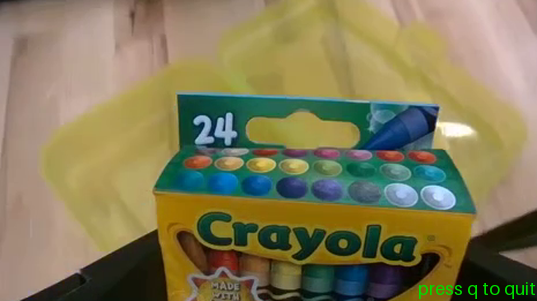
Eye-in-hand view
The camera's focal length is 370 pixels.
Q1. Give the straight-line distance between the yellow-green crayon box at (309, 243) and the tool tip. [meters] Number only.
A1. 0.034

